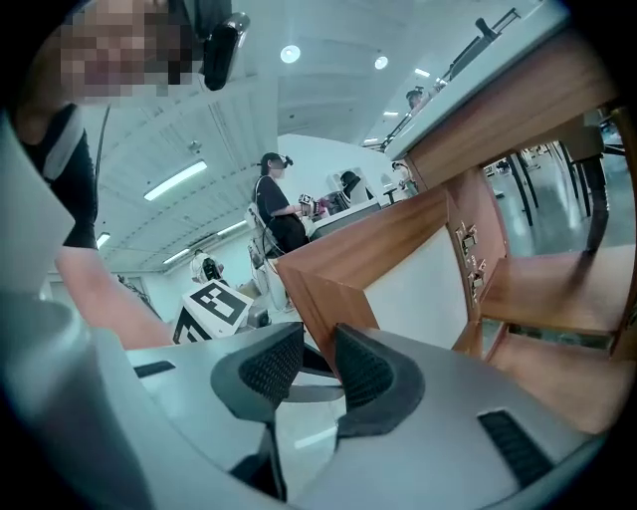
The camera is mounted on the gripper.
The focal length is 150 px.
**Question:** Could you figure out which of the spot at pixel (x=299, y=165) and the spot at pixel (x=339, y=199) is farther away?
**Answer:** spot at pixel (x=299, y=165)

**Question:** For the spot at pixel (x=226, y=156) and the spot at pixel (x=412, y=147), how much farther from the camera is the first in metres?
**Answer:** 2.06

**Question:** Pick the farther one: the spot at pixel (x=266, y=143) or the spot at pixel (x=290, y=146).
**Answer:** spot at pixel (x=290, y=146)

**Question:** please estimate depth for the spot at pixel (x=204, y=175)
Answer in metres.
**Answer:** 2.35

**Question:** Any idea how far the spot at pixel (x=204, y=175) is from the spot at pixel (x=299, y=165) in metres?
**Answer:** 2.13

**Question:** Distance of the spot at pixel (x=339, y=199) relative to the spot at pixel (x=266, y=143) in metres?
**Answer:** 1.74

